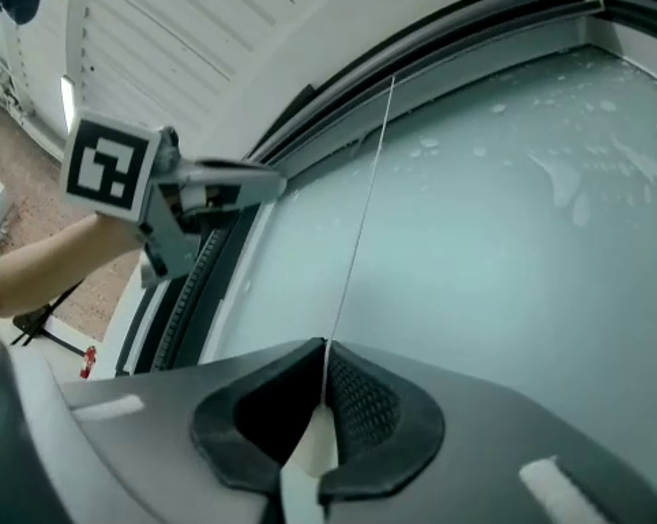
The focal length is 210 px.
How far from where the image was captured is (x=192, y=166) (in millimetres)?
145

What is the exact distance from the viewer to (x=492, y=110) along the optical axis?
18.9 centimetres

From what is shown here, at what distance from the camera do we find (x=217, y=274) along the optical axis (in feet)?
1.445

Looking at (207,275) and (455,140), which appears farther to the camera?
(207,275)

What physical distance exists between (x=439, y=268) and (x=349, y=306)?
99 millimetres

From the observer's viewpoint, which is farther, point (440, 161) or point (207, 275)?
point (207, 275)

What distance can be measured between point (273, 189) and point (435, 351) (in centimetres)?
20.0

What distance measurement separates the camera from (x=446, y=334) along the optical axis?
14.8 centimetres

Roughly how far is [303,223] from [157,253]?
248 millimetres

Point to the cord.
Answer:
(364, 213)

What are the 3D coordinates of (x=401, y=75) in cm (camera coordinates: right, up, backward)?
(12.1, 29.6, -24.5)

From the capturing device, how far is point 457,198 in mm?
188

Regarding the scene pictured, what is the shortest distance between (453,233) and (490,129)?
6.07 inches

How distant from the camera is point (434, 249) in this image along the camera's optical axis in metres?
0.185

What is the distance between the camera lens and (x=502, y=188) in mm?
157

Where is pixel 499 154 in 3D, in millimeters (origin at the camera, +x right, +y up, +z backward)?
(186, 110, -168)

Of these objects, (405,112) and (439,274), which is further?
(405,112)

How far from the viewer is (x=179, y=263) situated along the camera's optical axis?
0.178m
